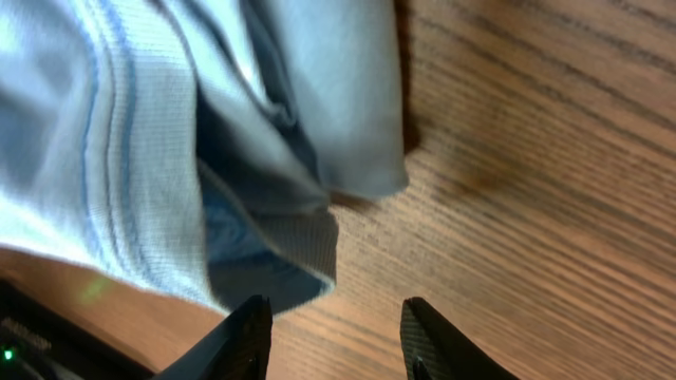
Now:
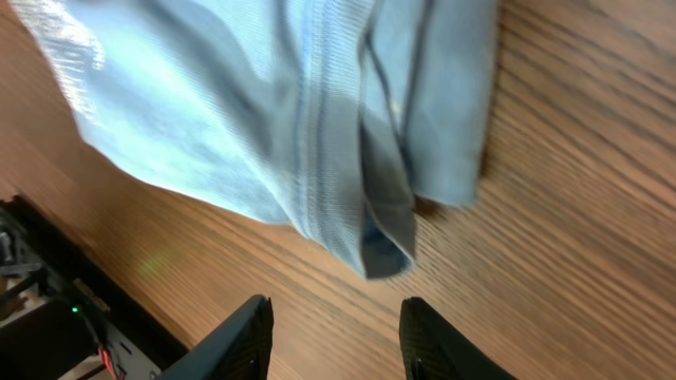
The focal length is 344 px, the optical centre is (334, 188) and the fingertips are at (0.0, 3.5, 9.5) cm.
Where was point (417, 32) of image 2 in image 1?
out of view
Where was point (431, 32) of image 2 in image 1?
out of view
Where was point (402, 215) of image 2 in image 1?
[313, 218]
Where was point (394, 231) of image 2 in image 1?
[295, 244]
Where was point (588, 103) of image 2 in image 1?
[548, 20]
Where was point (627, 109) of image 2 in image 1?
[612, 21]
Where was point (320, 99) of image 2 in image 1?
[127, 77]
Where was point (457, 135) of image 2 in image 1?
[358, 97]
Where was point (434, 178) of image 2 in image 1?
[341, 164]
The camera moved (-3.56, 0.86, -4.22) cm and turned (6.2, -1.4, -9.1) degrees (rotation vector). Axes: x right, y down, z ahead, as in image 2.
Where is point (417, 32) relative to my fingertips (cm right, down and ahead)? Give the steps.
Match in image 1: out of view, so can't triangulate
Estimated depth ≈ 11.4 cm
Right of the camera = (x − centre x) × depth / focal length = (417 − 334) × 11.4 / 344 = 2.8 cm
Down from the camera = (y − centre y) × depth / focal length = (32 − 188) × 11.4 / 344 = -5.2 cm
From the fingertips = (right, down, depth) − fingertips = (2.8, -5.2, 11.4) − (0.0, 3.5, 9.5) = (2.8, -8.7, 1.9) cm
Between the fingers? no
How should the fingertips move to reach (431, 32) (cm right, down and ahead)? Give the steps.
Match in image 1: out of view, so can't triangulate
Estimated depth ≈ 11.5 cm
Right of the camera = (x − centre x) × depth / focal length = (431 − 334) × 11.5 / 344 = 3.2 cm
Down from the camera = (y − centre y) × depth / focal length = (32 − 188) × 11.5 / 344 = -5.2 cm
From the fingertips = (right, down, depth) − fingertips = (3.2, -5.2, 11.5) − (0.0, 3.5, 9.5) = (3.2, -8.7, 2.0) cm
Between the fingers? no
